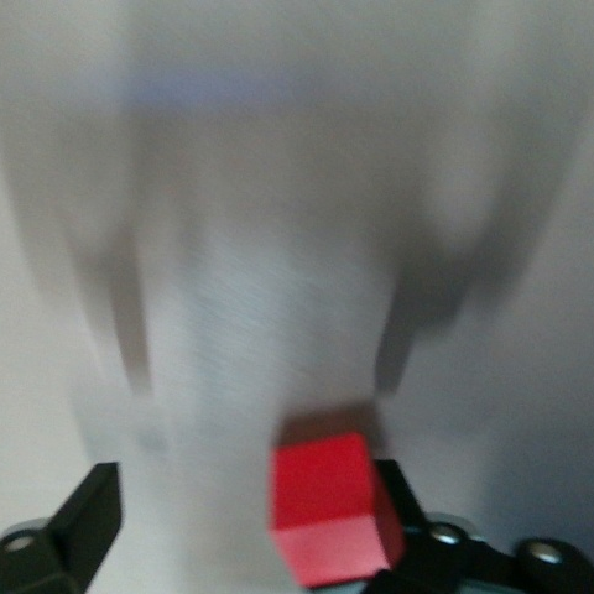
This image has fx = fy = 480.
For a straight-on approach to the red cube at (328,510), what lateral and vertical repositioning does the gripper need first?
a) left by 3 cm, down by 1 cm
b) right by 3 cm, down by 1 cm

b

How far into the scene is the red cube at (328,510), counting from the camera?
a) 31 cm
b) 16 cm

b

